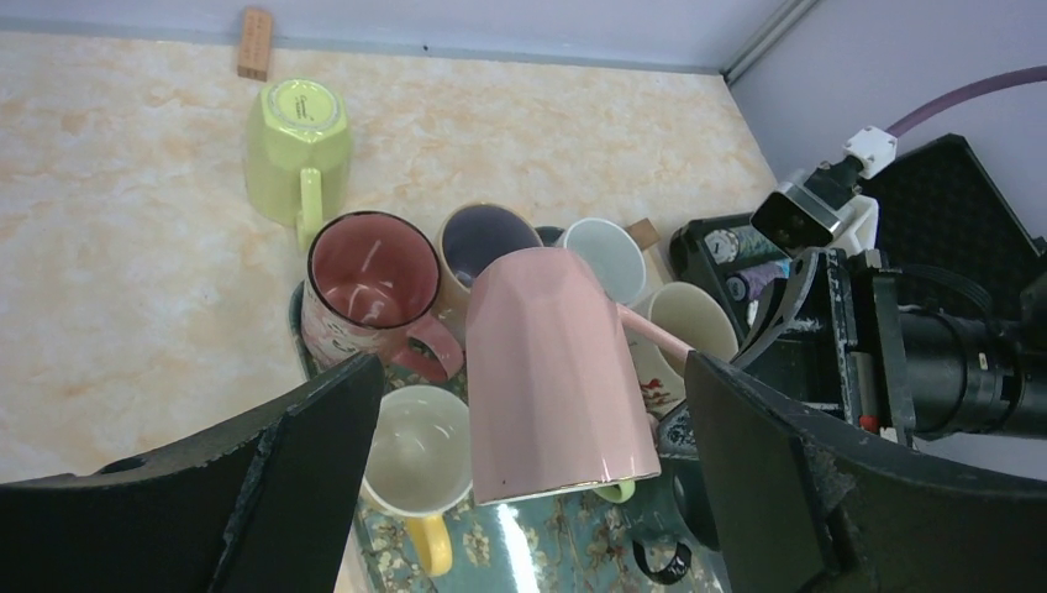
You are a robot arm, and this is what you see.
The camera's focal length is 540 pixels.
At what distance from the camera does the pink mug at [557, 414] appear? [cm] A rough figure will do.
21
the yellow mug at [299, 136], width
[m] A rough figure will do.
0.08
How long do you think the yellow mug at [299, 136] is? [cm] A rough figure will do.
12
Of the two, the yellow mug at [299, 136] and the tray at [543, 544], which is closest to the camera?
yellow mug
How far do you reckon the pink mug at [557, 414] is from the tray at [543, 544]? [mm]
283
